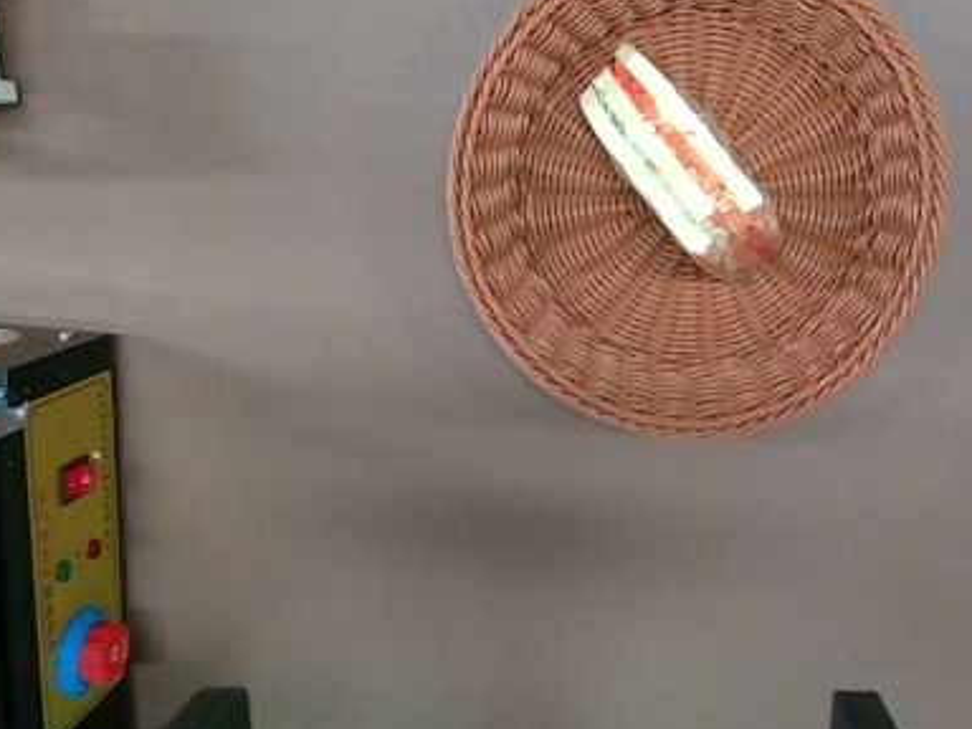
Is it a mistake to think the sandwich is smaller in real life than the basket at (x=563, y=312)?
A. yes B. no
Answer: B.
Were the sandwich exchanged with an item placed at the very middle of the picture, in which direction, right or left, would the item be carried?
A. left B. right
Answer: B.
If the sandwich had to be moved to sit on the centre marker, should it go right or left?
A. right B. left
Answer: B.
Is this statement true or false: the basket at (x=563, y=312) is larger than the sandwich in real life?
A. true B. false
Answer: A.
